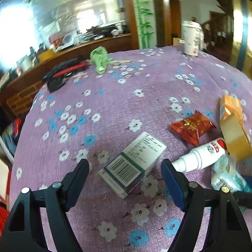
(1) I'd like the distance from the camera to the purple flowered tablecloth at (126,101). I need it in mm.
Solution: 247
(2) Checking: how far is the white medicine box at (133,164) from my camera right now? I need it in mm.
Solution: 119
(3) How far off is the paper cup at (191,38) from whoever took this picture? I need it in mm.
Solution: 370
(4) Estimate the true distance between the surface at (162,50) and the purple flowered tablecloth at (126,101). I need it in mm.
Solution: 477
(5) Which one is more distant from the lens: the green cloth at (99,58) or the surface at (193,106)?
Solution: green cloth at (99,58)
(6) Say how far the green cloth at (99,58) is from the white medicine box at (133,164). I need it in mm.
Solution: 416
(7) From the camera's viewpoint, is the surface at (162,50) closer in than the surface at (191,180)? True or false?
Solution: false
